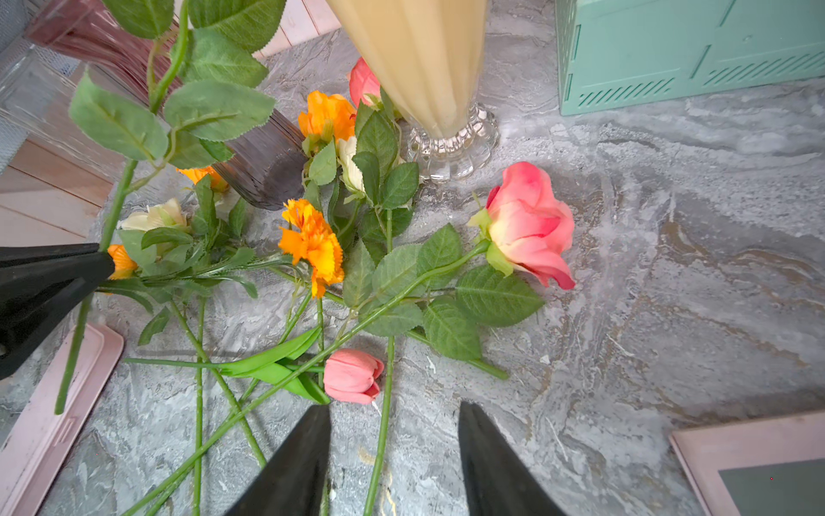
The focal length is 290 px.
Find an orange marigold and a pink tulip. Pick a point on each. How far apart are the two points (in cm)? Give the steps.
Orange marigold: pixel (310, 244), depth ≈ 23.0 cm
Pink tulip: pixel (353, 370), depth ≈ 22.0 cm
Difference in the image plane ≈ 9.6 cm
Depth difference = 23.0 - 22.0 = 1.0 cm
Total distance = √(difference in the image plane² + depth difference²) = √(9.6² + 1.0²) = 9.7 cm
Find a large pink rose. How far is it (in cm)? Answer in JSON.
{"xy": [531, 226], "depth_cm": 18.6}
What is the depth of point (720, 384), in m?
0.17
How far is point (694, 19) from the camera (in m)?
0.18
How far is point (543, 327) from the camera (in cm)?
21.0
